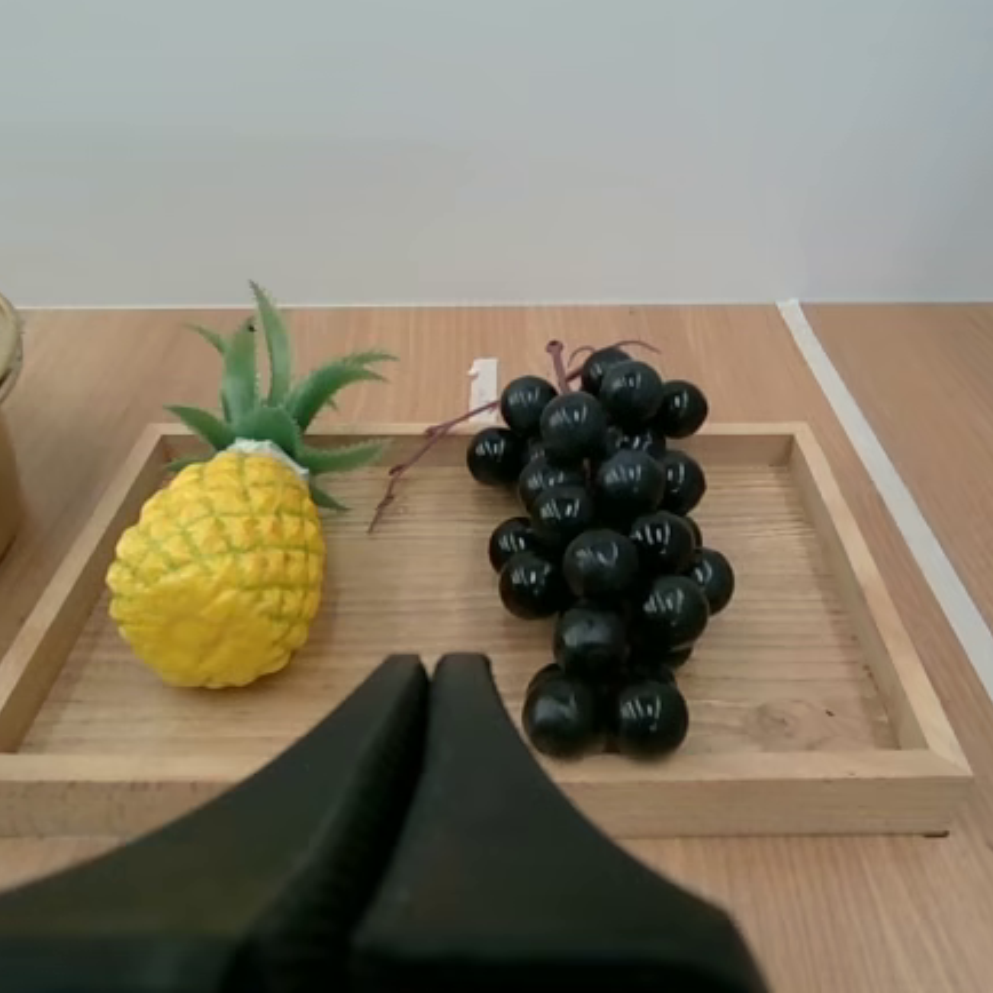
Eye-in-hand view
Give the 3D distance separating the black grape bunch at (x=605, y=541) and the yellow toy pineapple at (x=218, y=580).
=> ~0.102 m
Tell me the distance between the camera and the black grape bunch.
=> ~0.241 m
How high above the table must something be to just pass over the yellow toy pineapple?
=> ~0.068 m
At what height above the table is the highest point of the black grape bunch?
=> ~0.068 m
